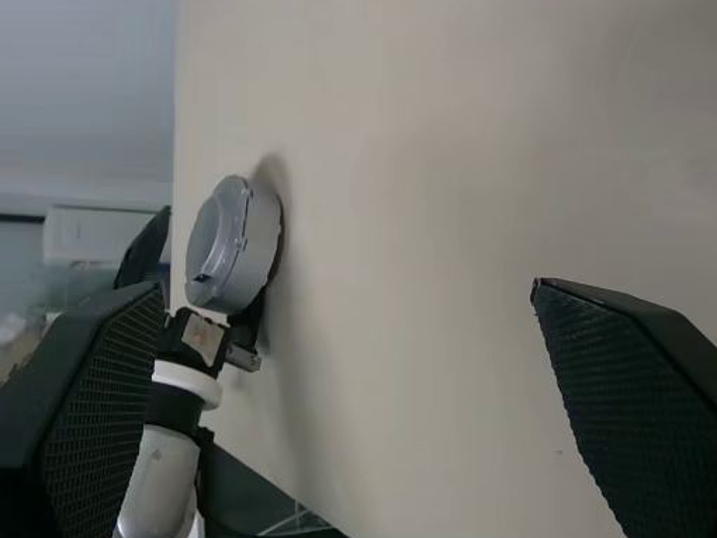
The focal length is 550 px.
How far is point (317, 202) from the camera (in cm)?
30.9
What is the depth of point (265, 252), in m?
0.339
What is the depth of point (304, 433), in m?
0.312
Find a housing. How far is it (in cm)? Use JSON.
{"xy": [225, 246], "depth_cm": 33.8}
